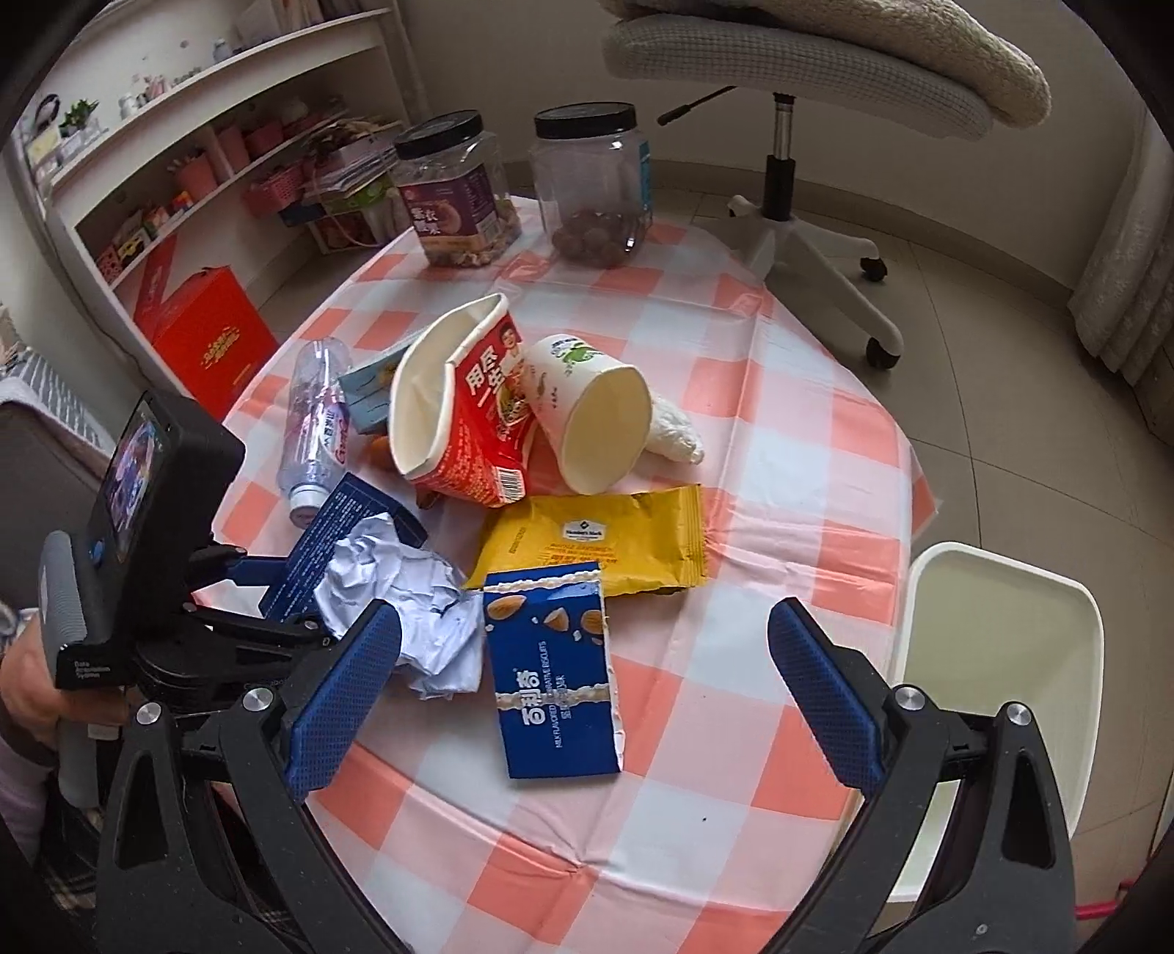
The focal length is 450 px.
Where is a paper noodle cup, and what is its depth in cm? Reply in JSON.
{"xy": [593, 402], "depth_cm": 22.9}
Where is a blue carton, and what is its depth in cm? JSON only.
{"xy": [544, 617], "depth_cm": 19.7}
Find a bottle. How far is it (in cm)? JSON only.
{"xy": [312, 472], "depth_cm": 26.7}
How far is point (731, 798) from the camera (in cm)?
17.5
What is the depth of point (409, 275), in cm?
46.5
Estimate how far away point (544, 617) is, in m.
0.197
